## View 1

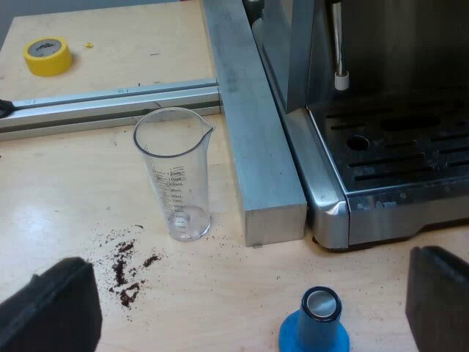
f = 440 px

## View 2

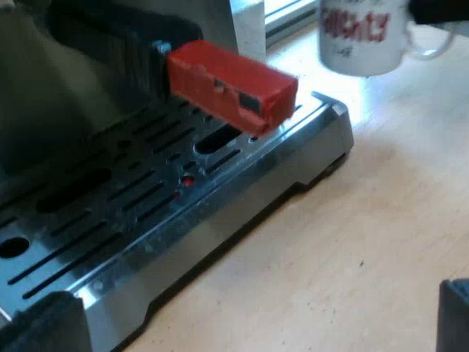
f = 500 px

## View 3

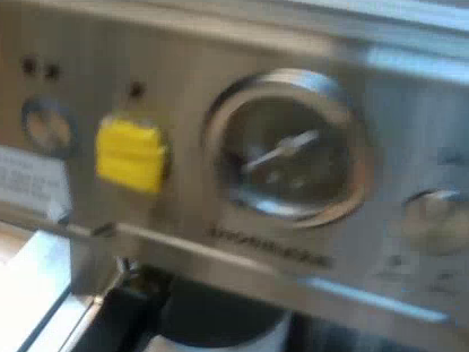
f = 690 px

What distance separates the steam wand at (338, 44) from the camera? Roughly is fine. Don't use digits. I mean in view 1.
three hundred seventy-four millimetres
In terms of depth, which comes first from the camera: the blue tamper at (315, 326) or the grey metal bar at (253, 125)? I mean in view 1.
the blue tamper
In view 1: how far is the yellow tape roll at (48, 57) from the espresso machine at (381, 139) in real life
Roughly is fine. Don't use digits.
four hundred nine millimetres
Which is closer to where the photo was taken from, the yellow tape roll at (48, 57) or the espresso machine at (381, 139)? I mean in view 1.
the espresso machine
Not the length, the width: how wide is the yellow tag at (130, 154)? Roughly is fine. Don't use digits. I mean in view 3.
twenty-three millimetres
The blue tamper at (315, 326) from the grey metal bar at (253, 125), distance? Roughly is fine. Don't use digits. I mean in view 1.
two hundred ten millimetres
